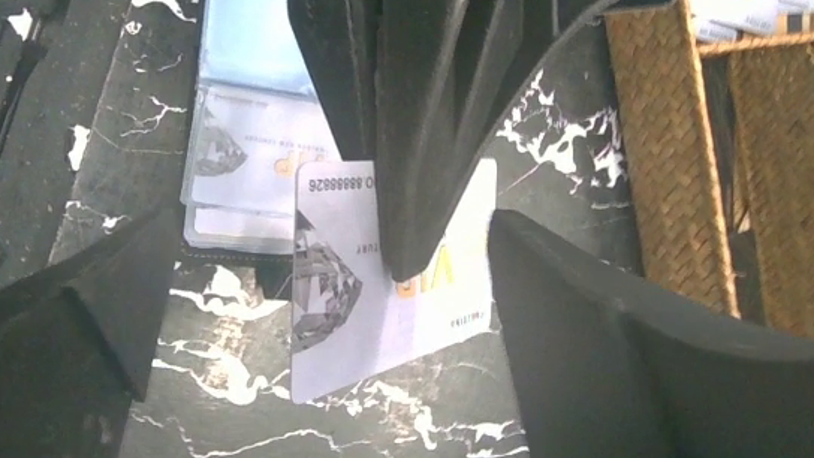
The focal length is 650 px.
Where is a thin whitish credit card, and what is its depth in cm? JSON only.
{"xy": [261, 132], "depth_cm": 30.5}
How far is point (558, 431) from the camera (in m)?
0.11
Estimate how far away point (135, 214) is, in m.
0.30
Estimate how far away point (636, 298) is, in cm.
9.3
